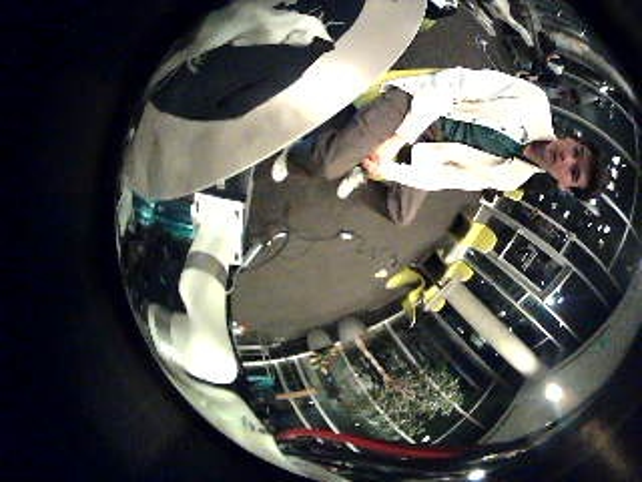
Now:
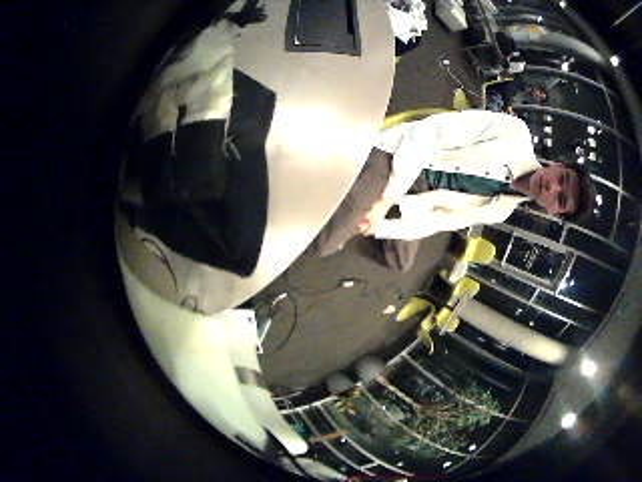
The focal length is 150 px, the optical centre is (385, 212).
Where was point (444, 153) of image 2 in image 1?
[463, 104]
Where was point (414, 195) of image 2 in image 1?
[428, 144]
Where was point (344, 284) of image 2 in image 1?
[342, 235]
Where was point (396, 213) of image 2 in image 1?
[407, 158]
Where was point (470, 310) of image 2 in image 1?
[457, 294]
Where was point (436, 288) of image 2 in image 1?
[430, 264]
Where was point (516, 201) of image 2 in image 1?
[529, 170]
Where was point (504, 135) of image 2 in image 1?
[524, 97]
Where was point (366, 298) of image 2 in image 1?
[361, 255]
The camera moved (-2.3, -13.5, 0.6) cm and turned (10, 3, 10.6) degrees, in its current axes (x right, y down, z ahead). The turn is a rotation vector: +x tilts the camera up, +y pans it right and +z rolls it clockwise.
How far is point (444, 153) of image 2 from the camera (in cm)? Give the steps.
Match in image 1: (463, 104)
Lens distortion: too large to triangulate
Estimated depth ≈ 49.2 cm
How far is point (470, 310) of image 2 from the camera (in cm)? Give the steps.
Match in image 1: (457, 294)
Lens distortion: too large to triangulate
Estimated depth ≈ 263.0 cm
